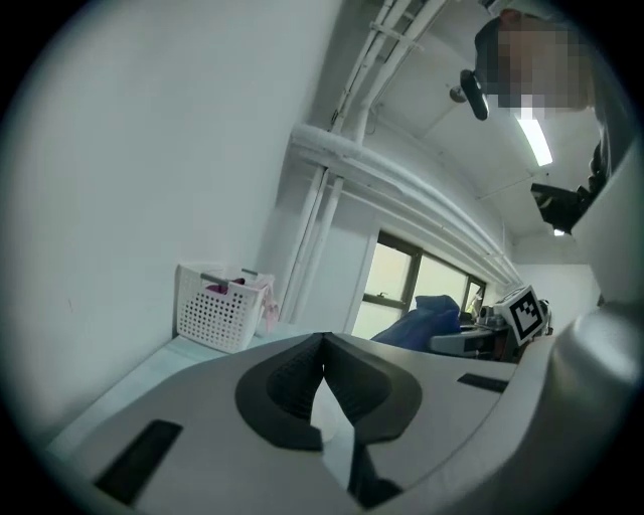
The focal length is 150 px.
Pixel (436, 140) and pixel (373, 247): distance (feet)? 6.5
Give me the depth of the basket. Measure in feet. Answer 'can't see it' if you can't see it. 1.1
